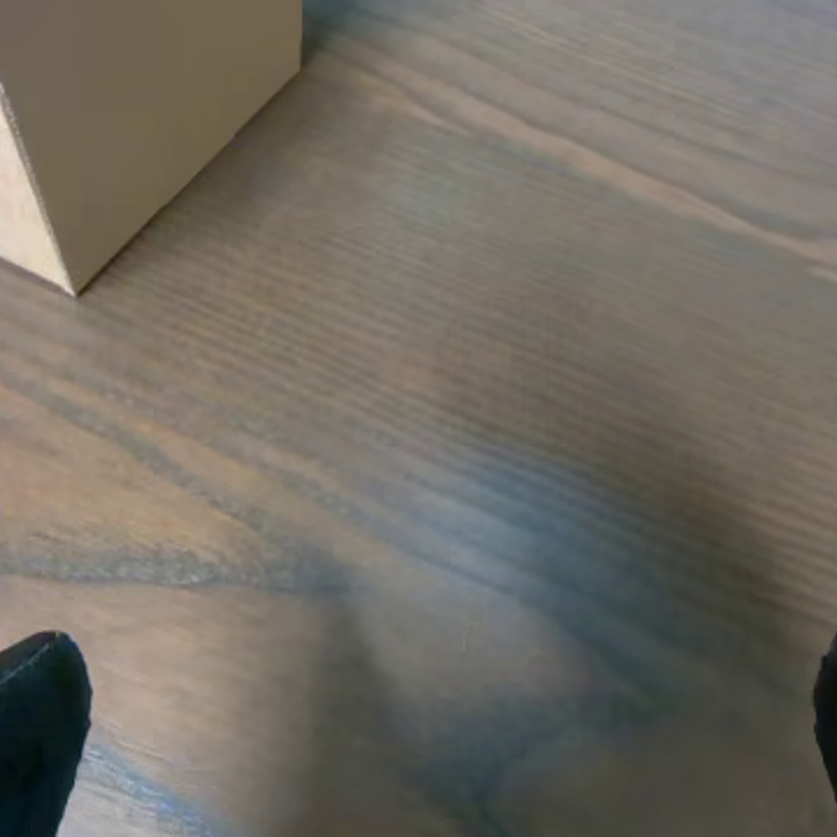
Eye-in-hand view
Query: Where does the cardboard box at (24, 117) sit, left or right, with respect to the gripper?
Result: left
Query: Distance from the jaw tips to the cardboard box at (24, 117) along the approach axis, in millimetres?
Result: around 115 millimetres
